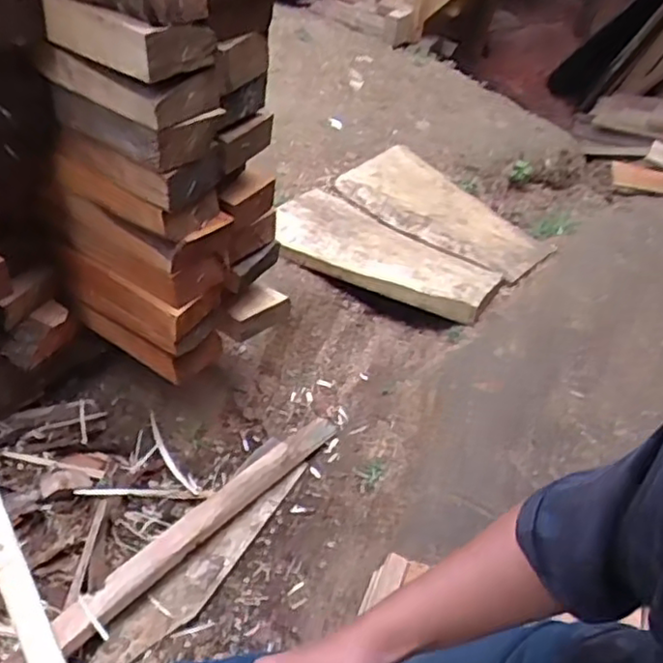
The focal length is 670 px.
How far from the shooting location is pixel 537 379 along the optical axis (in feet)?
4.955

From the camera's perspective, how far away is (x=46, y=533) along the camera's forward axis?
1168mm

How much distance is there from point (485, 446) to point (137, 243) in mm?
783

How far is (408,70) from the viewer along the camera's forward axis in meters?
2.396

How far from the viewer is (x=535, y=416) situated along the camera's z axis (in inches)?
56.37

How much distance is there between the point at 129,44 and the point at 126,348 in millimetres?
586

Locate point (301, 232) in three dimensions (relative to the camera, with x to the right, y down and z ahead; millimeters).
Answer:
(-80, -260, 1765)

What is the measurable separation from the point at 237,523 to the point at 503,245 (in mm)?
1038

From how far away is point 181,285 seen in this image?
1062mm

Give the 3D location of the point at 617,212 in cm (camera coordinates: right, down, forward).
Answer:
(92.3, -38.6, 217.0)

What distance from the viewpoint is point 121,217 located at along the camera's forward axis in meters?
1.014

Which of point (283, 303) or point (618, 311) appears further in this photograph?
point (618, 311)

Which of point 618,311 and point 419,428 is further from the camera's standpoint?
point 618,311

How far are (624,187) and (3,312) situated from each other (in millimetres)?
2122

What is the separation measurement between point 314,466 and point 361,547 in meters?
0.242

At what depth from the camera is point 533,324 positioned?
1630mm

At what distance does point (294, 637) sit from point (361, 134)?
1.576m

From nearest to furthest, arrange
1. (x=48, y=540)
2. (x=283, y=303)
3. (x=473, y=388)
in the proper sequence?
(x=48, y=540) < (x=283, y=303) < (x=473, y=388)

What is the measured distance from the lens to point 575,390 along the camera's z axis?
59.39 inches

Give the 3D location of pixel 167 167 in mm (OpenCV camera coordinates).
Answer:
(-222, -222, 910)

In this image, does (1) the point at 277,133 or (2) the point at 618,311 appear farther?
(1) the point at 277,133

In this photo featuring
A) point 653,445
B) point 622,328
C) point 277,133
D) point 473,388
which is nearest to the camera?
point 653,445

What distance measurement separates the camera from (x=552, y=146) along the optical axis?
91.68 inches
